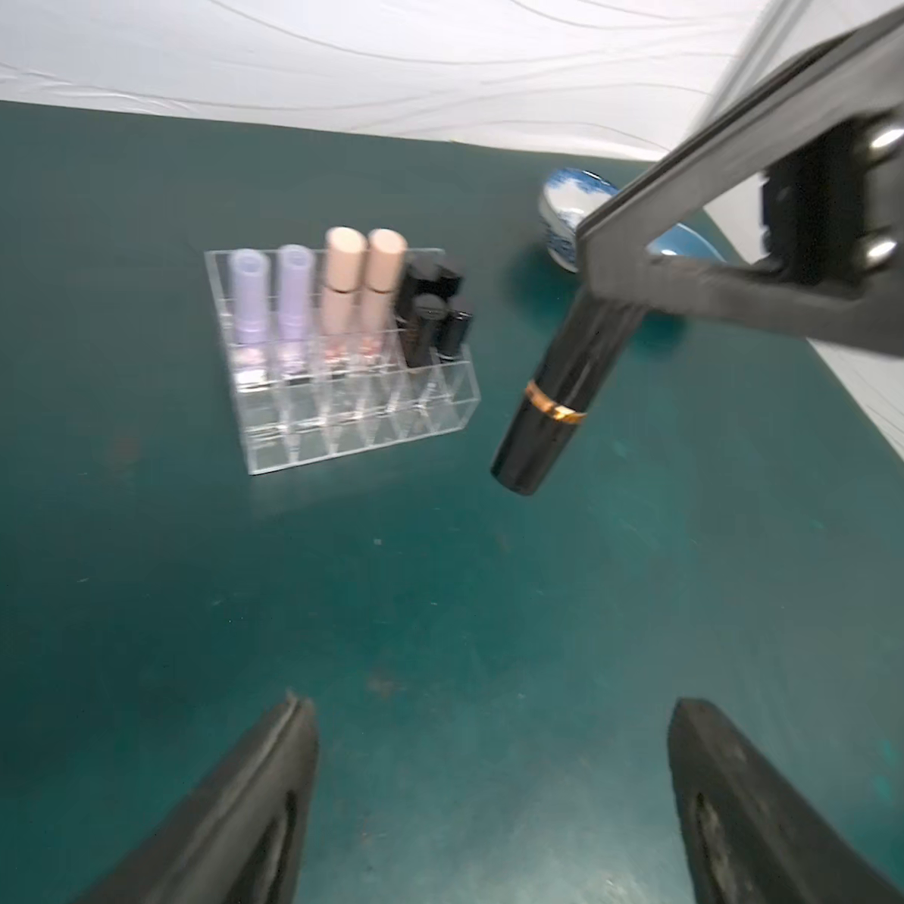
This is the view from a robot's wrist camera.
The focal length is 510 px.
Find the left/right offset of the organizer located at <348, 418> relative to the tips of the gripper.
=> left by 10 cm
How far does the hand have to reach forward to get level with the organizer located at <348, 418>?
=> approx. 24 cm
